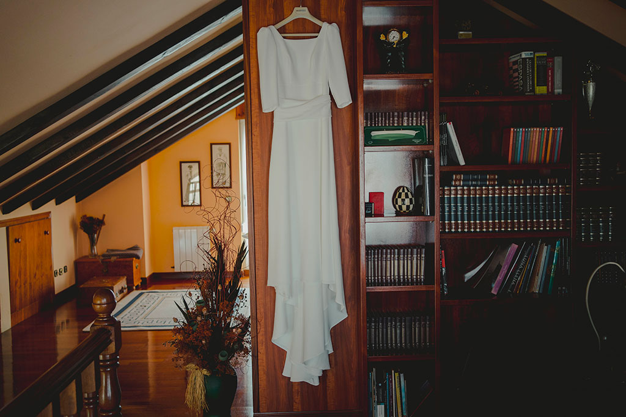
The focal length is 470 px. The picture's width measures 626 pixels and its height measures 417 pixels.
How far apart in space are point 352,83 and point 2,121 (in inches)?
87.4

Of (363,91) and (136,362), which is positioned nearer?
(363,91)

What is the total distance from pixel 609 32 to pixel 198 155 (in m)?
6.03

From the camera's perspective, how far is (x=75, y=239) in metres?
7.08

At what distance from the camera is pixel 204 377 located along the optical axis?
9.24ft

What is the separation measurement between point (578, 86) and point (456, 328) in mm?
1630

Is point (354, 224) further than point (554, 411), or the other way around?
point (354, 224)

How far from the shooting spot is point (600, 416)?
2002 mm

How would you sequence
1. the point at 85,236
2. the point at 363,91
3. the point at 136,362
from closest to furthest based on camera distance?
1. the point at 363,91
2. the point at 136,362
3. the point at 85,236

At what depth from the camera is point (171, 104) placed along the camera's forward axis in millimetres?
5176

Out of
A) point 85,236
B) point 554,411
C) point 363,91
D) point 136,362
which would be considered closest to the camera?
point 554,411

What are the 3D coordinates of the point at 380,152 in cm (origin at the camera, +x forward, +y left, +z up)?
(296, -43, 35)

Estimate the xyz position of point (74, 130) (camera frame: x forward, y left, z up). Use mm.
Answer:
(3793, 1924, 627)

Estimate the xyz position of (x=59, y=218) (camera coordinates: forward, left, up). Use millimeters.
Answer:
(6590, 3558, -137)

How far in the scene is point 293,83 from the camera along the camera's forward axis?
2643mm

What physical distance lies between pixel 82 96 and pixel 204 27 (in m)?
0.97

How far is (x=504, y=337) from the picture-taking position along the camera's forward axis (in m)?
2.75

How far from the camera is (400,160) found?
117 inches

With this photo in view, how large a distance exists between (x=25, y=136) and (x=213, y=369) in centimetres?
200

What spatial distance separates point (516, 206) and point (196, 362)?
2.13 metres

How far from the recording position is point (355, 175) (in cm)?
271

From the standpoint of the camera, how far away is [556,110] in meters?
2.94

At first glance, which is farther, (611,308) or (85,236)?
(85,236)
